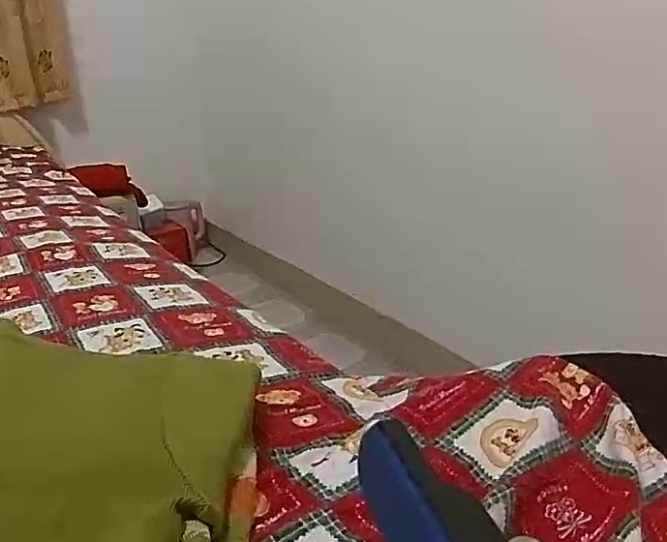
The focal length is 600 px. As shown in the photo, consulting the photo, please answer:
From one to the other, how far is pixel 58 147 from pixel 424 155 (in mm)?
1329

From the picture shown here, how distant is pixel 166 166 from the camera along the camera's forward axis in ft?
7.303

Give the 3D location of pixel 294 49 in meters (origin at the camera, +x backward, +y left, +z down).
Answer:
(-1.629, 0.088, -0.629)

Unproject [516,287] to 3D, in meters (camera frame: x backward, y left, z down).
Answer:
(-1.282, -0.410, 0.036)

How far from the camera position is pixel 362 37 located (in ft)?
4.622

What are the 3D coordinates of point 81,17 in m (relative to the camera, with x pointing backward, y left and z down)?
(-1.864, 0.857, -0.923)

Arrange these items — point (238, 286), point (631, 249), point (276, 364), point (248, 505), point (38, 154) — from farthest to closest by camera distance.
1. point (238, 286)
2. point (38, 154)
3. point (631, 249)
4. point (276, 364)
5. point (248, 505)

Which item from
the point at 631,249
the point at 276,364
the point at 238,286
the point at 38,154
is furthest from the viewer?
the point at 238,286

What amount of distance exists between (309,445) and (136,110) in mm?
1947

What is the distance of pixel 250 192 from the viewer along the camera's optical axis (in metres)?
2.051

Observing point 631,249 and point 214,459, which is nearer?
point 214,459

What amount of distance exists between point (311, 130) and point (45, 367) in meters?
1.368

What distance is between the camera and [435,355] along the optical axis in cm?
153.7

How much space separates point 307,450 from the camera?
424 mm

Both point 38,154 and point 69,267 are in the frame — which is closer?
point 69,267

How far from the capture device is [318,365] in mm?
588

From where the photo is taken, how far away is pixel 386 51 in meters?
1.365

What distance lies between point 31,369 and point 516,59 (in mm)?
1040

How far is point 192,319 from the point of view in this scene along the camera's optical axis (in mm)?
640

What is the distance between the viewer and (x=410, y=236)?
1.498 meters

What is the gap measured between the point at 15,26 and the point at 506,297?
1.705 meters

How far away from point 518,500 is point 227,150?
190.7cm

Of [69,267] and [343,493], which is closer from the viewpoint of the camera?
[343,493]
